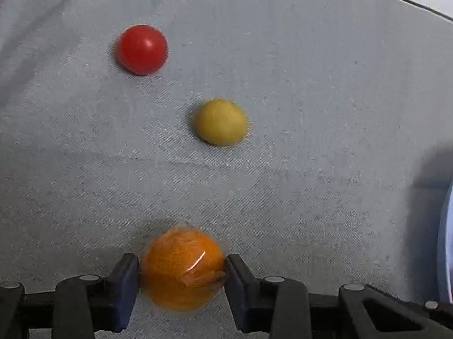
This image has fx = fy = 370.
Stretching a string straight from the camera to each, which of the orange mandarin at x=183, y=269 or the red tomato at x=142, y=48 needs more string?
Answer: the red tomato
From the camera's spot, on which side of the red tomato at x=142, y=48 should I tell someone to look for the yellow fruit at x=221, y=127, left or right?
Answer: right
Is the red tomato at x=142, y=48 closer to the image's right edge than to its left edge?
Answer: no
